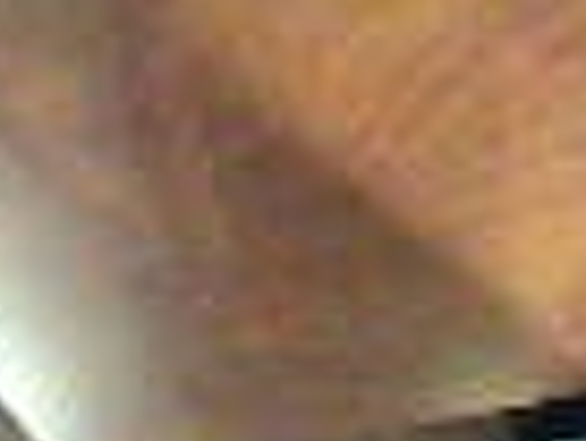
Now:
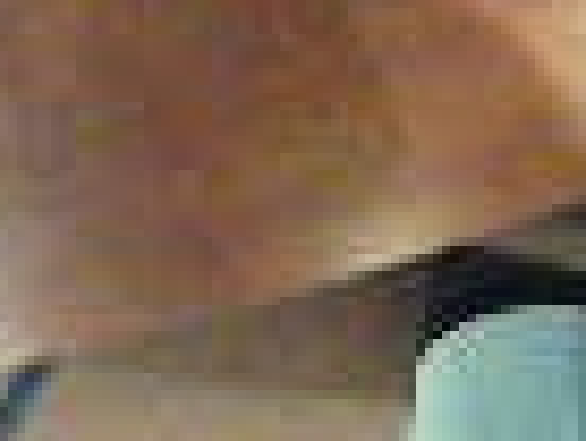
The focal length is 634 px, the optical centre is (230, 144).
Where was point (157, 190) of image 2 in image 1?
[166, 337]
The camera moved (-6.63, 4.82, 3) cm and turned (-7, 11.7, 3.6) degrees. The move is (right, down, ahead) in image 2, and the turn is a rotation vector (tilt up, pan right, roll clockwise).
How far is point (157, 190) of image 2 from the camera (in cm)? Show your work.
In image 1: (166, 337)
Lens distortion: small
With the camera's turn undone = (166, 337) rotated by (7, -11.7, -3.6) degrees = (45, 269)
Shift in x = 45 - 157 = -112 px
Pixels from centre = 45 - 230 = -185 px
Depth = (focal length × move right - pixels from centre × move ahead) / shift = (634 × (-6.63) - (-185) × 3) / (-112) = (-4203.42 - (-555)) / (-112) = -3648.42 / (-112) = 32.6 cm
